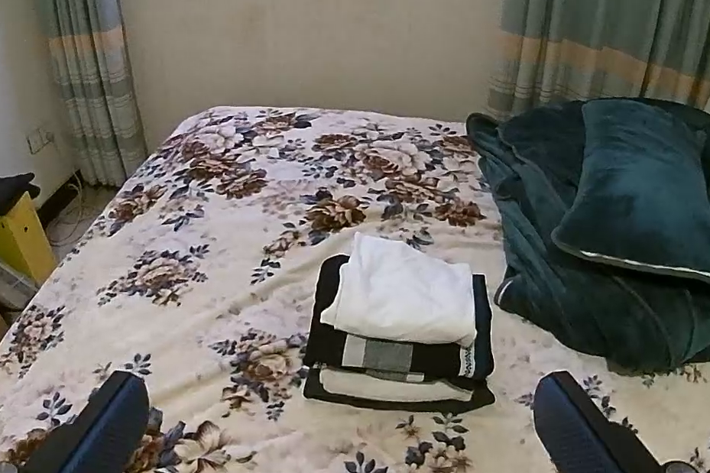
[INFO] camera-to-white garment located at (400,295) distance: 72.5 cm.
[INFO] breadth of the white garment located at (400,295): 21.9 cm.
[INFO] depth reading for the yellow bin located at (14,236): 127.7 cm.
[INFO] Euclidean the yellow bin located at (14,236)–the heaped dark green blanket located at (650,322): 176.4 cm.
